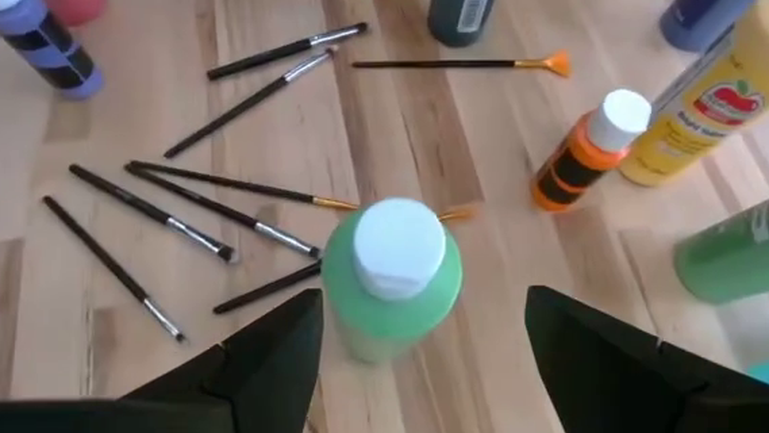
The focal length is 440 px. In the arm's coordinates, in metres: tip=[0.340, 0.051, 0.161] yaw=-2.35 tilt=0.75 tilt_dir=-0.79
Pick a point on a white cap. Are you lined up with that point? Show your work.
White cap: pixel (389, 276)
Spot straight below the gripper: (422, 328)
Gap right in the picture ~ -0.011 m
Gap up in the picture ~ 0.011 m
Picture right, in the arm's axes = (cos(yaw), sin(yaw)) = (cos(-2.35), sin(-2.35)) = (-0.703, -0.711)
Picture up, in the arm's axes = (-sin(yaw), cos(yaw)) = (0.711, -0.703)
Move = gap right * picture right + gap up * picture up = -0.011 * (-0.703, -0.711) + 0.011 * (0.711, -0.703) = (0.016, 0.000) m
New position = tip + move = (0.340, 0.051) + (0.016, 0.000) = (0.356, 0.051) m
Distance to move = sqrt(0.016**2 + 0.000**2) = 0.016 m
Lined up (within 0.02 m)? 0.016 < 0.02, so yes
